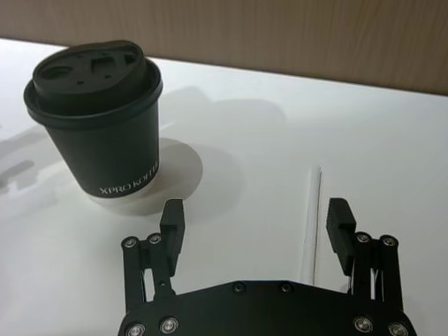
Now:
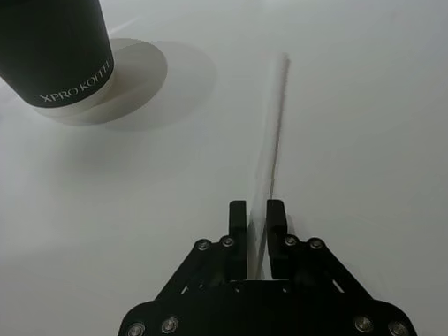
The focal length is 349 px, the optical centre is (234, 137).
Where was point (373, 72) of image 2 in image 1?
[377, 188]
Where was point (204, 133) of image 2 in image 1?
[232, 232]
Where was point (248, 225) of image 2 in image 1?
hidden
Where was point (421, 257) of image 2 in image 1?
out of view
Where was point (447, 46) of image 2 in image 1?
[441, 170]
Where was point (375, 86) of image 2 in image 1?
[380, 201]
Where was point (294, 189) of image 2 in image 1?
hidden
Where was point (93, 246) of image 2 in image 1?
hidden
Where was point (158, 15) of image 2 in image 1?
[195, 119]
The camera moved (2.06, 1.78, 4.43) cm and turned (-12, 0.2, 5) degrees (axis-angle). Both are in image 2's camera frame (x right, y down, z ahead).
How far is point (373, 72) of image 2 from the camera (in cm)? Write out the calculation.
In image 1: (377, 188)
Lens distortion: small
Corrected for the turn = (377, 188) rotated by (12, -0.2, -5) degrees = (376, 102)
Parallax in y = 102 - 72 = 30 px
Pixels from centre = 102 - 137 = -35 px
Depth = (focal length * move down - pixels from centre * move ahead) / parallax = (349 * 1.78 - (-35) * 4.43) / 30 = (621.22 - (-155.05)) / 30 = 776.27 / 30 = 25.9 cm
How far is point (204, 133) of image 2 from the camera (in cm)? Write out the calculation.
In image 1: (232, 232)
Lens distortion: small
Corrected for the turn = (232, 232) rotated by (12, -0.2, -5) degrees = (236, 157)
Parallax in x = 236 - 204 = 32 px
Pixels from centre = 236 - 234 = 2 px
Depth = (focal length * move right - pixels from centre * move ahead) / parallax = (349 * 2.06 - 2 * 4.43) / 32 = (718.94 - 8.86) / 32 = 710.08 / 32 = 22.2 cm
